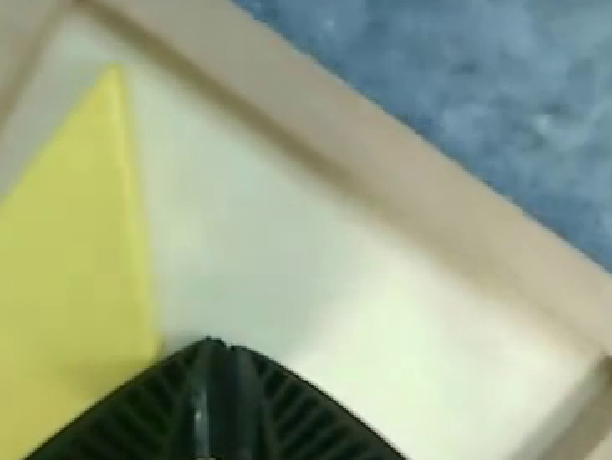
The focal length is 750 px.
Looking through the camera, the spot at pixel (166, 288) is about 0.117 m away.
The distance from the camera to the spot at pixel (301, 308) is 0.118 m.
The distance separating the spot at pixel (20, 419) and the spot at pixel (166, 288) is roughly 0.030 m.
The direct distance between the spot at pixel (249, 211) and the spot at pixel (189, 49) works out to 0.026 m.
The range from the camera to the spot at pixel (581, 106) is 0.114 m.
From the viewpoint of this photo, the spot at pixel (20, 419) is 0.115 m away.
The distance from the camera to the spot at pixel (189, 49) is 0.103 m.
